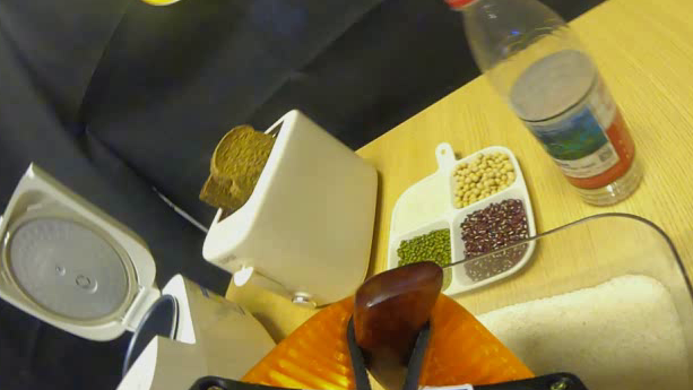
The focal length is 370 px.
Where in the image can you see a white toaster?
(302, 210)

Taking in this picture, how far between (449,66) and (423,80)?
5.3 centimetres

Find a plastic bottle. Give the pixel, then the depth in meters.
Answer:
(556, 86), 0.160 meters

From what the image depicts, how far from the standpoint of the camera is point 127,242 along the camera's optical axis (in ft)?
1.293

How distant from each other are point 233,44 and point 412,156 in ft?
1.291

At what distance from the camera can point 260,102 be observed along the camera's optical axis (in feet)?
2.176

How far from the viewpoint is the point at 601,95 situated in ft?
0.526

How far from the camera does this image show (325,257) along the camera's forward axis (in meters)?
0.367

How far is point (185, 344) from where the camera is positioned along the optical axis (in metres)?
0.253

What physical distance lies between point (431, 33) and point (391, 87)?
0.129 metres

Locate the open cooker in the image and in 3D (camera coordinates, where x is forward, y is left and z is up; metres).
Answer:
(155, 362), at (0.213, 0.142, -0.146)

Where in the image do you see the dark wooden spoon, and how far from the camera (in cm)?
(399, 303), 10.0 cm

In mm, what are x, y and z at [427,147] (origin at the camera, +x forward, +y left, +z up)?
(471, -108, 70)

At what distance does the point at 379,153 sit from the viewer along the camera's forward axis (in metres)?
0.565

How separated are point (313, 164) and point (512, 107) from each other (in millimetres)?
240

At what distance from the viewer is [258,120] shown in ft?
2.286

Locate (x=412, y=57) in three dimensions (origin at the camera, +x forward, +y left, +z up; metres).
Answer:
(0.536, -0.104, 0.249)

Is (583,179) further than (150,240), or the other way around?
(150,240)

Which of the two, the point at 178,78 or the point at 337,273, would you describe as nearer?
the point at 337,273

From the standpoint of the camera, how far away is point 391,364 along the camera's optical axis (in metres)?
0.111

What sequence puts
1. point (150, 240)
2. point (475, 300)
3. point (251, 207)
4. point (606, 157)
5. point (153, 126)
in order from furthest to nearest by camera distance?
point (150, 240)
point (153, 126)
point (251, 207)
point (475, 300)
point (606, 157)
